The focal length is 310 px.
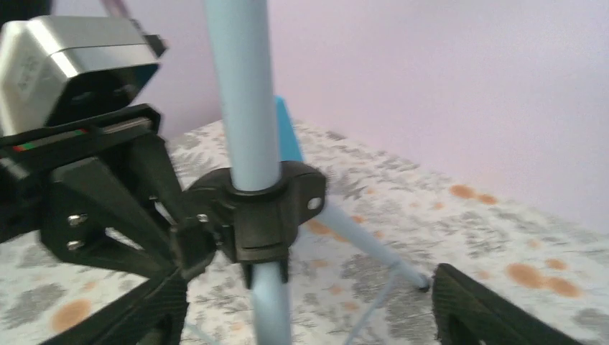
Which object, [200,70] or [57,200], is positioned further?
[200,70]

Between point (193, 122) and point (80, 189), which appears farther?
point (193, 122)

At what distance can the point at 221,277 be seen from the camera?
40.6 centimetres

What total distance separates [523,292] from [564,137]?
23.1cm

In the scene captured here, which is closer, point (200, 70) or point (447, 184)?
point (447, 184)

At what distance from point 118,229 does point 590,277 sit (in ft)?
1.732

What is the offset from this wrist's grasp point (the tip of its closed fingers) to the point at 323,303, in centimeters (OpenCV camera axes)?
(1.9, 12.1, 27.7)

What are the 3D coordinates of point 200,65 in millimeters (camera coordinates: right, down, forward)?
(-273, -284, 798)

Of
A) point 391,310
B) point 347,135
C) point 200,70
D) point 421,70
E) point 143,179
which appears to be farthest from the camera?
point 200,70

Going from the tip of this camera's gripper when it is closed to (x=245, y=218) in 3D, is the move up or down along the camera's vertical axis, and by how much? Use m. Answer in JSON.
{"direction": "up", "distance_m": 0.018}

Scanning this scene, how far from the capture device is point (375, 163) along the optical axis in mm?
632

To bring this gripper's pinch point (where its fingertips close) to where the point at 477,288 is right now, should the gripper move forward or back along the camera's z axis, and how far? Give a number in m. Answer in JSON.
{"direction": "back", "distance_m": 0.021}

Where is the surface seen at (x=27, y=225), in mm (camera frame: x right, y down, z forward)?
(-144, 26, 158)

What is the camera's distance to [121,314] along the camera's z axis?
0.065m

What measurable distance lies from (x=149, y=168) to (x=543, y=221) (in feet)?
1.841

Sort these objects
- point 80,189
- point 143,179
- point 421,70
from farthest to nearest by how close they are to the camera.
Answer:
point 421,70, point 143,179, point 80,189

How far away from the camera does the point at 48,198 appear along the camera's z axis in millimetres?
148

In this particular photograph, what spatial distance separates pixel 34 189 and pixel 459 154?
0.580 meters

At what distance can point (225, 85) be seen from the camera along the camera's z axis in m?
0.097

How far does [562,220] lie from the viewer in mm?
479

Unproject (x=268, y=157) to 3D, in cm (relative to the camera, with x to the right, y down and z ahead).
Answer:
(-1.3, -0.6, 11.1)

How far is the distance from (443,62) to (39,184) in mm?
542

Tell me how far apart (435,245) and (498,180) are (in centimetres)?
19.0

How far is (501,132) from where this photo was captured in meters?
0.491

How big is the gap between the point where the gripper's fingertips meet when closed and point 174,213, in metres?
0.102

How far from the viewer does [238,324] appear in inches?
13.86

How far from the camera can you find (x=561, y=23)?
390 mm
